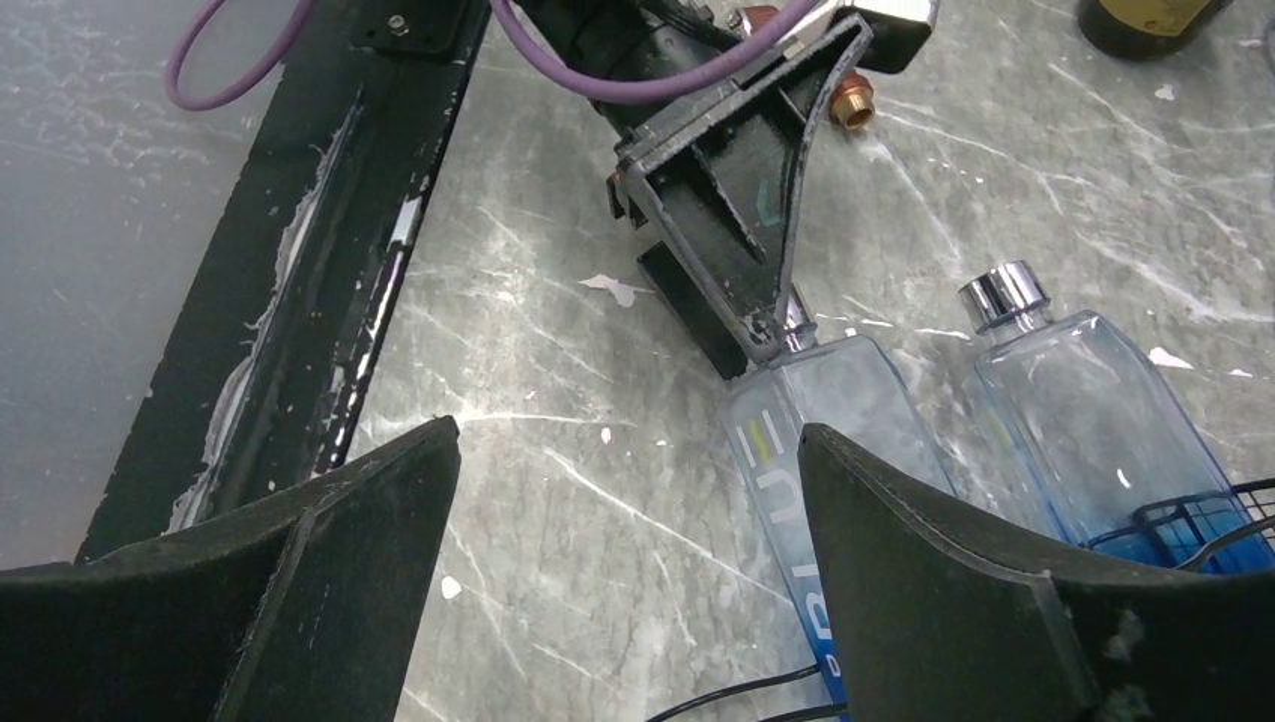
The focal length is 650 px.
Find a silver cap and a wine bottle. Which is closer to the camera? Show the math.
Silver cap: pixel (1002, 294), depth ≈ 28.8 cm
Wine bottle: pixel (1156, 36), depth ≈ 38.3 cm
Compare the depths: 28.8 < 38.3
Closer: silver cap
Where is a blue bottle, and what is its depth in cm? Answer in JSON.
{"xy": [1086, 424], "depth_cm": 26.1}
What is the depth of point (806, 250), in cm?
37.1
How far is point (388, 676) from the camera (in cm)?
11.2
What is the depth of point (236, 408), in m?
0.351
